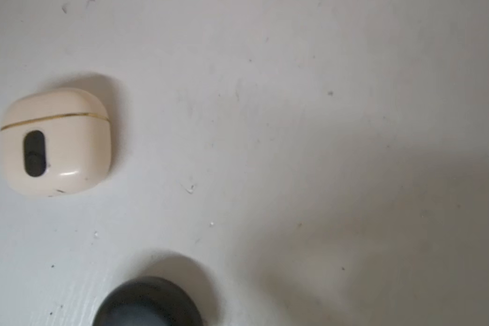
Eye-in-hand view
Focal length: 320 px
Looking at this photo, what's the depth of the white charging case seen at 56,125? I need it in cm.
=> 13.6 centimetres.
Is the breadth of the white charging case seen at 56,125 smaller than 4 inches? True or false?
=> True.
